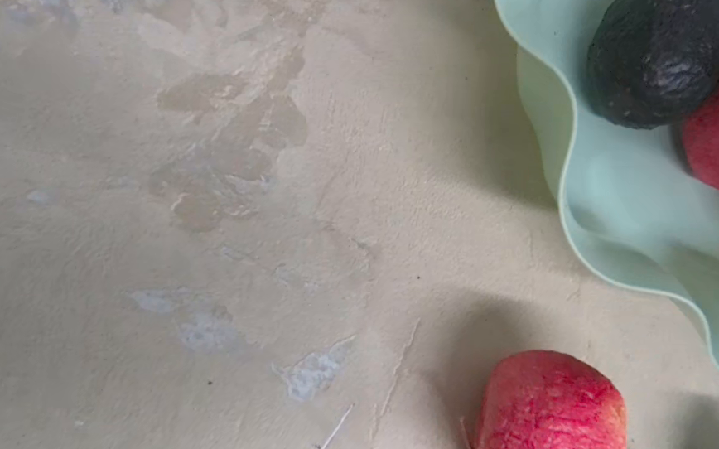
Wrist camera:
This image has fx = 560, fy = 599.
<question>How far off is the surface at (534, 232) from whoever took this picture? Answer in mm. No need to be exact.</question>
<answer>234</answer>
<question>Can you tell how far the surface at (614, 137) is from the camera? Answer in mm. No need to be exact.</question>
<answer>254</answer>
<question>From where the camera sits, does the surface at (84, 171) lie nearer than the surface at (339, 78)? Yes or no?</question>
<answer>Yes.</answer>
<question>Say the depth of the surface at (223, 288). Answer in mm. No need to be exact.</question>
<answer>188</answer>
